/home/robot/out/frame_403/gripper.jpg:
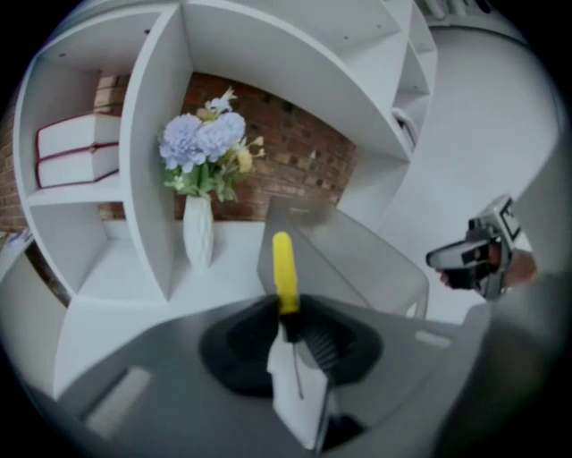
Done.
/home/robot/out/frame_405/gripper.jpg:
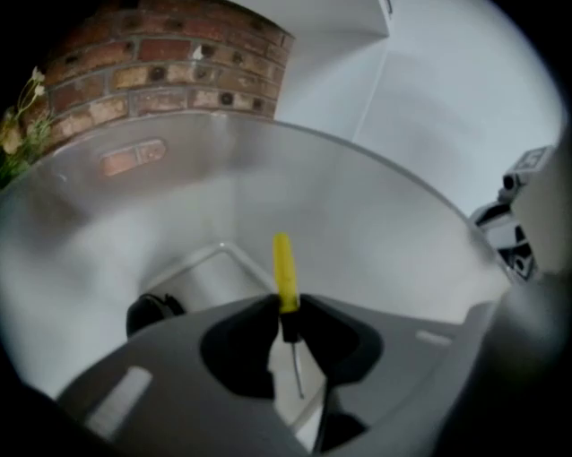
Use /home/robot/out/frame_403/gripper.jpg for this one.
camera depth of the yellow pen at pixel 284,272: 12.2 centimetres
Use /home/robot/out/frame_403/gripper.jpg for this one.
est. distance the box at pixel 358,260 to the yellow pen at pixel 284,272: 32.6 centimetres
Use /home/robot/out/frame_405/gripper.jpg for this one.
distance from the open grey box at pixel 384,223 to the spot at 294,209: 8.4 centimetres
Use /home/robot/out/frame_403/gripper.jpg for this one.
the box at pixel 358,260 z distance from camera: 36.5 centimetres
